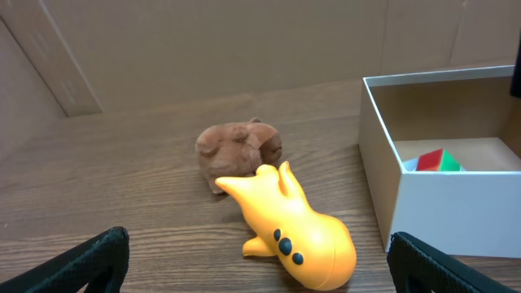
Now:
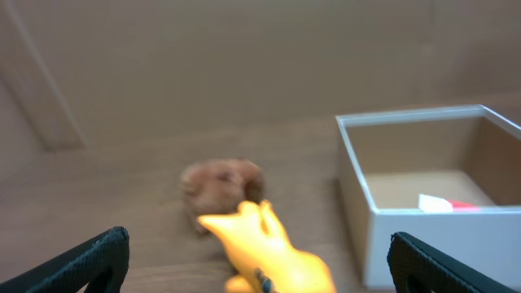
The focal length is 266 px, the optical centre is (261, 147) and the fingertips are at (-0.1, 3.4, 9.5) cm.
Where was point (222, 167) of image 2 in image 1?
[238, 128]
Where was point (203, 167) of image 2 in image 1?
[219, 127]
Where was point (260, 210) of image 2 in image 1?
[278, 171]
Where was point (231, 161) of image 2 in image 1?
[247, 123]
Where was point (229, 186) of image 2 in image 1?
[246, 148]
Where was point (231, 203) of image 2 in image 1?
[248, 165]
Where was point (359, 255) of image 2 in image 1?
[381, 219]
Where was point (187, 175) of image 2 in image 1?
[202, 136]
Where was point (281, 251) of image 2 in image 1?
[300, 213]
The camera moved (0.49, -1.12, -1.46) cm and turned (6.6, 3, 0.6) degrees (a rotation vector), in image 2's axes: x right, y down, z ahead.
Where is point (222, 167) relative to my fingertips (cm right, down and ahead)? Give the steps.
Same point in image 1: (238, 128)
Lens distortion: small
Corrected for the turn = (238, 128) rotated by (-6.6, -3, -0.6) degrees = (224, 159)
Shift in y = 159 - 167 = -8 px, too small to triangulate
Depth ≈ 34.8 cm
Right of the camera = (x - centre x) · depth / focal length = (222 - 261) · 34.8 / 266 = -5.1 cm
Down from the camera = (y - centre y) · depth / focal length = (167 - 147) · 34.8 / 266 = 2.6 cm
From the fingertips = (right, down, depth) - fingertips = (-5.1, 2.6, 34.8) - (-0.1, 3.4, 9.5) = (-5.0, -0.8, 25.3) cm
Between the fingers? no
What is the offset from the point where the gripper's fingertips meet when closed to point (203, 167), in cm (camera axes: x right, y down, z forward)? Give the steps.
Same point in image 1: (219, 127)
Lens distortion: small
Corrected for the turn = (219, 127) rotated by (-6.6, -3, -0.6) degrees = (205, 158)
Shift in y = 158 - 167 = -9 px, too small to triangulate
Depth ≈ 34.5 cm
Right of the camera = (x - centre x) · depth / focal length = (203 - 261) · 34.5 / 266 = -7.5 cm
Down from the camera = (y - centre y) · depth / focal length = (167 - 147) · 34.5 / 266 = 2.6 cm
From the fingertips = (right, down, depth) - fingertips = (-7.5, 2.6, 34.5) - (-0.1, 3.4, 9.5) = (-7.4, -0.8, 25.0) cm
Between the fingers? no
